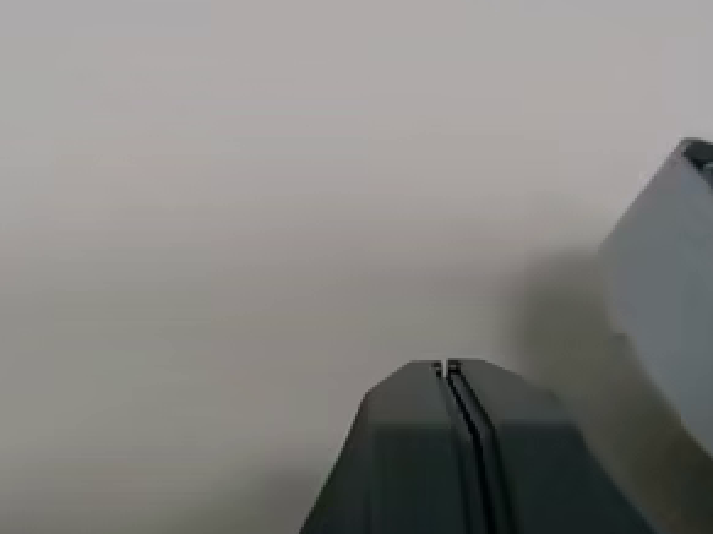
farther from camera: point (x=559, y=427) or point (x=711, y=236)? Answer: point (x=711, y=236)
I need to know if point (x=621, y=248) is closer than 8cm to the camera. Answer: no
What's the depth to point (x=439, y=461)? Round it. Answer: around 7cm
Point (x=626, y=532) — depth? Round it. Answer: around 7cm
